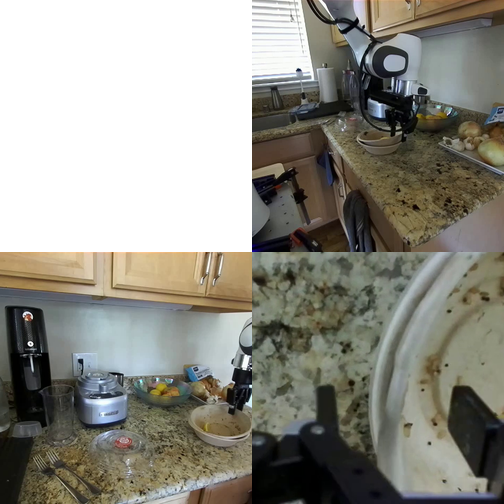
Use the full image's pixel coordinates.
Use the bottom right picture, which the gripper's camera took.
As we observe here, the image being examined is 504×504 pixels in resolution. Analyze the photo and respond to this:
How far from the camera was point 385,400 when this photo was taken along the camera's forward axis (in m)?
0.17

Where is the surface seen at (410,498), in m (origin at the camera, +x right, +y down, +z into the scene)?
(0.008, 0.030, 0.097)

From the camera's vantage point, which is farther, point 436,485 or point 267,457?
point 436,485

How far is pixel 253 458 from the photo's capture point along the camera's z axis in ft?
0.34

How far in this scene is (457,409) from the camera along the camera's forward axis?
0.549 ft

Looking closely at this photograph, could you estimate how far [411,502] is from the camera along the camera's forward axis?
94 mm

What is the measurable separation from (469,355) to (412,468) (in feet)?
0.24

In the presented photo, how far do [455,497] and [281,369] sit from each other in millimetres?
161

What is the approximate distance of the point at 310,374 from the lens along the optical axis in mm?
242

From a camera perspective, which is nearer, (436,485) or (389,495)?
(389,495)

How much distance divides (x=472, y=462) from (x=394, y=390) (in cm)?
4.0

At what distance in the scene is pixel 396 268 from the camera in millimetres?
234

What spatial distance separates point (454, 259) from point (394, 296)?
3.23 inches

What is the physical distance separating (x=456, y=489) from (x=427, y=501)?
0.16 metres

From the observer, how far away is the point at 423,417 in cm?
23.6

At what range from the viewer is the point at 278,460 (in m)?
0.11

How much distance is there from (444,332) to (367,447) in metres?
0.10

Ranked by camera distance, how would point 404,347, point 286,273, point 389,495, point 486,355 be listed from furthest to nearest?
1. point 486,355
2. point 286,273
3. point 404,347
4. point 389,495

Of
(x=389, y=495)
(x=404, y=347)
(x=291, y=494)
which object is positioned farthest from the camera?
(x=404, y=347)

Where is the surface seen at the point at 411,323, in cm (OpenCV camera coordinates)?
(1.3, -2.2, 15.9)

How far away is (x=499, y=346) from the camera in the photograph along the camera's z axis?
0.795 feet

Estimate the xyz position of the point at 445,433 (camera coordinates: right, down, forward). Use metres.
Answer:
(0.041, 0.035, 0.248)

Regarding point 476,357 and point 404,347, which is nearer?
point 404,347
